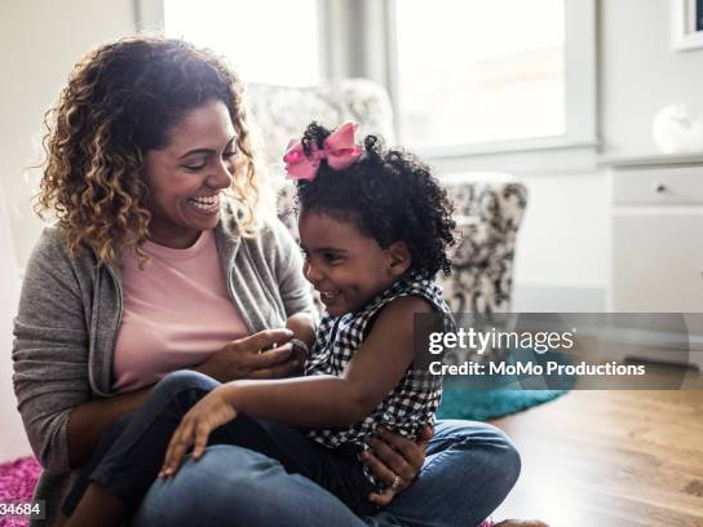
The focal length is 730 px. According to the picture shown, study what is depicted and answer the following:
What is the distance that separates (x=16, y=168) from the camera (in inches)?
99.1

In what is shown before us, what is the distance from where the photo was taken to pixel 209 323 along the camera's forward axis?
1.20 m

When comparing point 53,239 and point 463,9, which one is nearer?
point 53,239

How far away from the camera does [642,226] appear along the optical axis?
2609 millimetres

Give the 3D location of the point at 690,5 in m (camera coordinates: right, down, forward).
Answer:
(1.27, -0.97, 2.76)

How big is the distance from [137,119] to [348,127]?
33 cm

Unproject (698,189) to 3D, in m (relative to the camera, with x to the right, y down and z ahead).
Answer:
(1.16, -0.25, 2.46)

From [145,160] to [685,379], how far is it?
2.03 metres

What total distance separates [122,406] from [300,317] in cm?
33

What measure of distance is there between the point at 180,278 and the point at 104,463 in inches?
14.4

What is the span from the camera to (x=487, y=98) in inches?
140

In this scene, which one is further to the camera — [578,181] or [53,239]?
[578,181]

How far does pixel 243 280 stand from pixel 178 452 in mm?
422

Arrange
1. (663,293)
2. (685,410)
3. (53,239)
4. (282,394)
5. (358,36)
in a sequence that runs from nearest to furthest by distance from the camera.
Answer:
(282,394)
(53,239)
(685,410)
(663,293)
(358,36)

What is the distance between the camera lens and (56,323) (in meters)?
1.09

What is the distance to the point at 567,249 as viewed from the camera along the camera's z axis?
328cm

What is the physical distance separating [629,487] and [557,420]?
0.49 meters

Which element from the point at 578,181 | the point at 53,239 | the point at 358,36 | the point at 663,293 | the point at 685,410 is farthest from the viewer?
the point at 358,36

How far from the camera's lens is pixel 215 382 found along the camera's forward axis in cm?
99

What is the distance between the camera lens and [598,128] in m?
3.11

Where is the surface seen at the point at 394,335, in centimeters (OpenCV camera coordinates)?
(6, 10, 101)

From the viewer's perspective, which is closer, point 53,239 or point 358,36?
point 53,239

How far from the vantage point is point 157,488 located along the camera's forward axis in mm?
894
